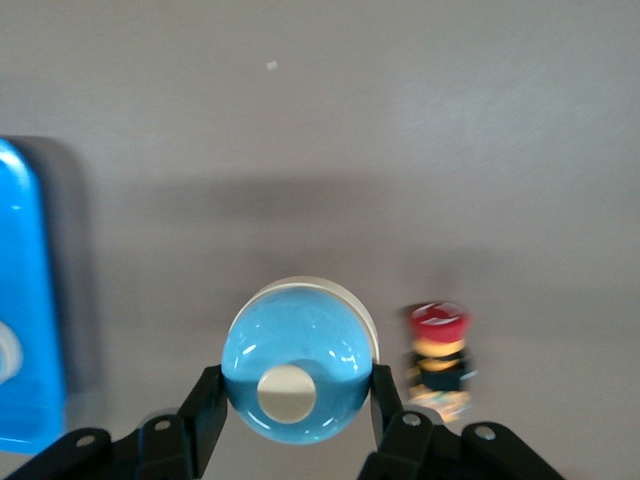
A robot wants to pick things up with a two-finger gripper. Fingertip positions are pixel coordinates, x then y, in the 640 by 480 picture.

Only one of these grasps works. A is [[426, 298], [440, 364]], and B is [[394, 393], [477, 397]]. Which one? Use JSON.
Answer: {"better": "B", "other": "finger_hits_object"}

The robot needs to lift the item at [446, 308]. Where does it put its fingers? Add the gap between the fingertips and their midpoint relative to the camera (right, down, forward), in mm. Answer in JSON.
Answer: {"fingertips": [[395, 356], [479, 359]], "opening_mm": 59, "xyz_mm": [84, 84, 280]}

